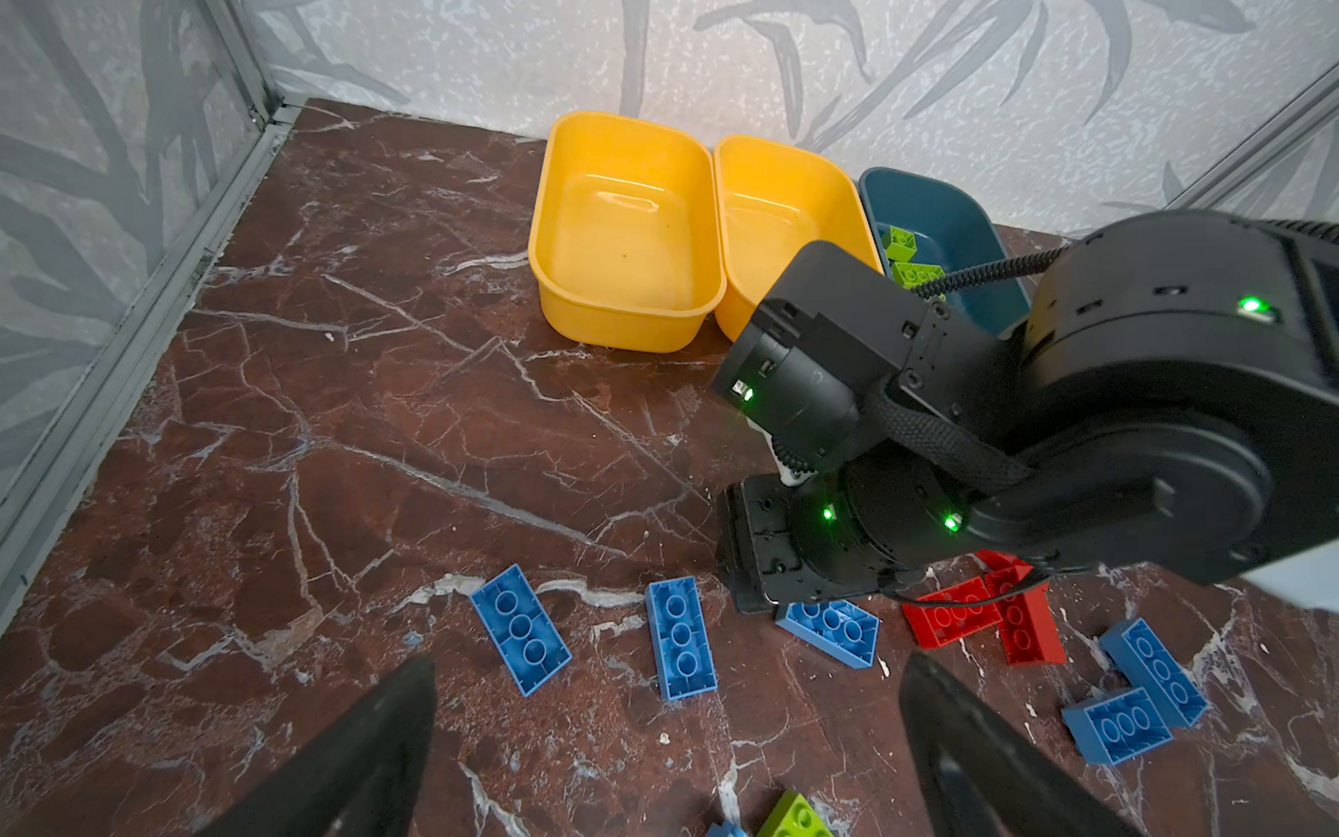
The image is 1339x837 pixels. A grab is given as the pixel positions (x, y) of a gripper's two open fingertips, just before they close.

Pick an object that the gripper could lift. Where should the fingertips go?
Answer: [[1080, 679], [1126, 769]]

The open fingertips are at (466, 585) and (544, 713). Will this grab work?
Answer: Yes

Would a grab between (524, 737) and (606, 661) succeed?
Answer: No

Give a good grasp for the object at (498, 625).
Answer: [[481, 663], [559, 603]]

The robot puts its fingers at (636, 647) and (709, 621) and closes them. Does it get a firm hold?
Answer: Yes

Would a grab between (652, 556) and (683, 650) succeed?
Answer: No

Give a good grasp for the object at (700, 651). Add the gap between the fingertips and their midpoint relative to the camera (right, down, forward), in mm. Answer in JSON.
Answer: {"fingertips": [[635, 648], [713, 630]], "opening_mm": 54, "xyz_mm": [5, 138, 312]}

